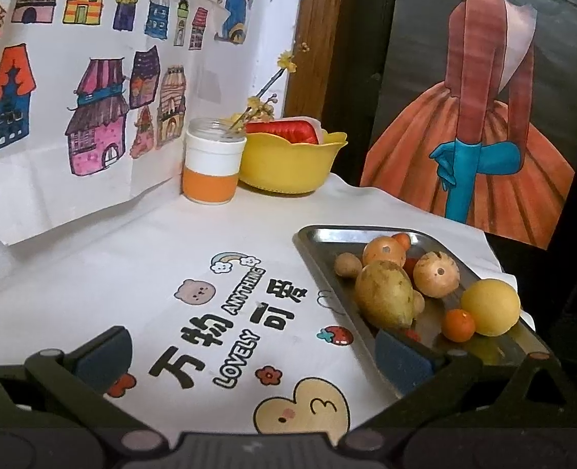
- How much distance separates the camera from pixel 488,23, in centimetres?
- around 76 cm
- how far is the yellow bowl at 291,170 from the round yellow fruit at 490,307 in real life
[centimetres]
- around 35 cm
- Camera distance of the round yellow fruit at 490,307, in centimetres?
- around 32 cm
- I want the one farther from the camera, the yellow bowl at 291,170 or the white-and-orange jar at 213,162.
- the yellow bowl
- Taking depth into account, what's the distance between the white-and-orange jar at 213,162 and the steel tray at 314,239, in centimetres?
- around 17 cm
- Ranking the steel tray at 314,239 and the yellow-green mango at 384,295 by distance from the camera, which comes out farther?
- the steel tray
